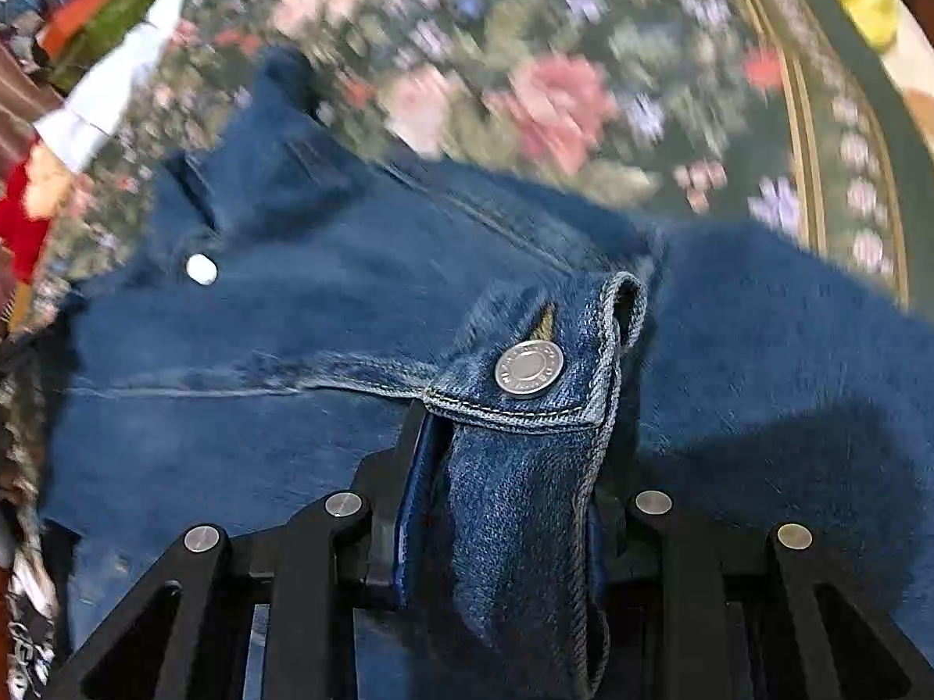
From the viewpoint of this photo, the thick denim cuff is 10.2 cm away.
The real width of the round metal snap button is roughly 1.6 cm.
